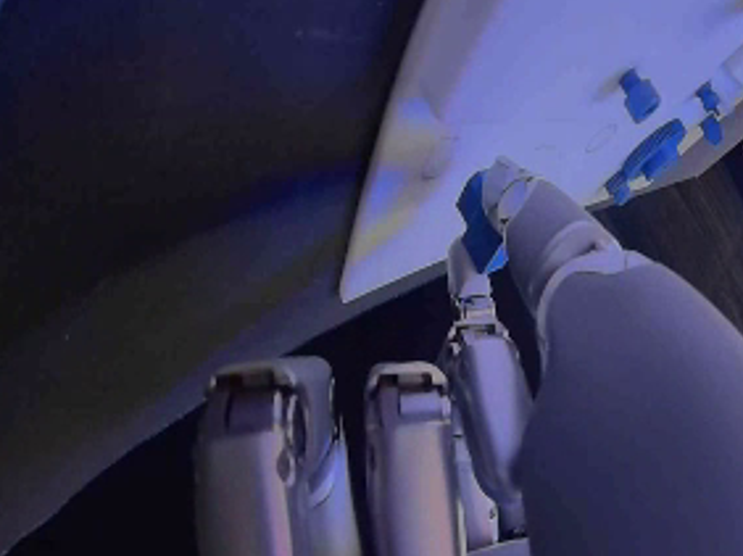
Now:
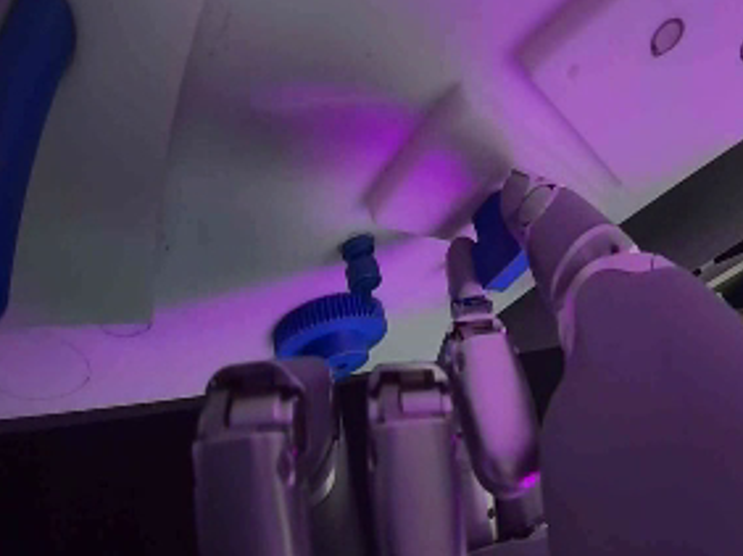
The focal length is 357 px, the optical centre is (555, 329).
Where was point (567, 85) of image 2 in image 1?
out of view
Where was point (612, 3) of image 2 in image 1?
out of view
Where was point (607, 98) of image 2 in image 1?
out of view
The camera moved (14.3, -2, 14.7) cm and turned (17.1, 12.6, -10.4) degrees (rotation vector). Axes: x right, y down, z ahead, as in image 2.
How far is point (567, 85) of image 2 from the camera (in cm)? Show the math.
Same point in image 1: out of view, so can't triangulate
Depth ≈ 9.8 cm
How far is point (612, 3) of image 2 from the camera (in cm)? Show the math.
Same point in image 1: out of view, so can't triangulate
Depth ≈ 7.9 cm
